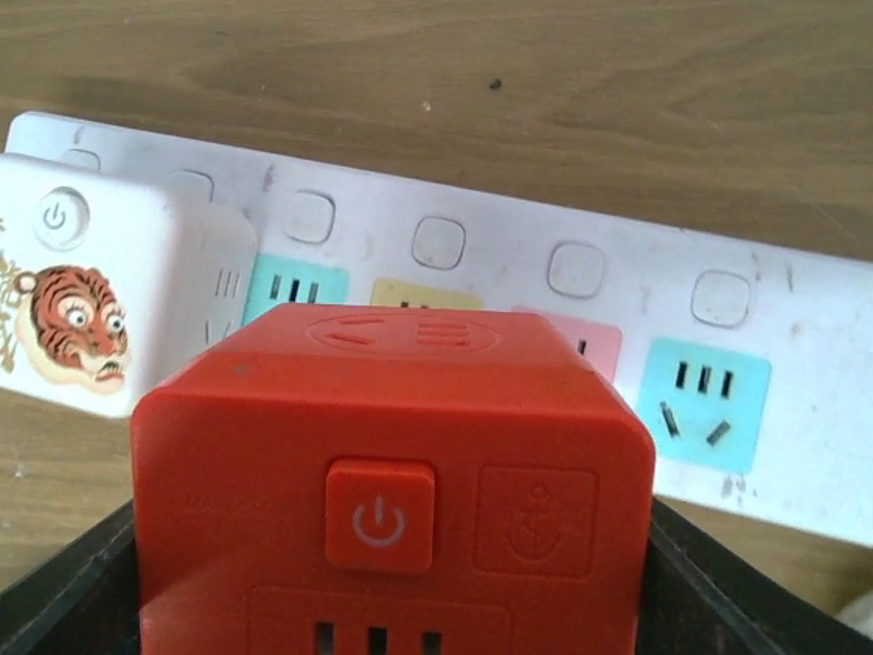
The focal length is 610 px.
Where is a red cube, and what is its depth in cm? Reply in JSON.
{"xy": [393, 505], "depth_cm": 6.4}
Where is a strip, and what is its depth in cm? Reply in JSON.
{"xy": [796, 444], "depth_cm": 17.0}
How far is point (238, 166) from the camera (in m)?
0.197
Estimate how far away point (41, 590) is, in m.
0.062
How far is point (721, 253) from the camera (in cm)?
17.4
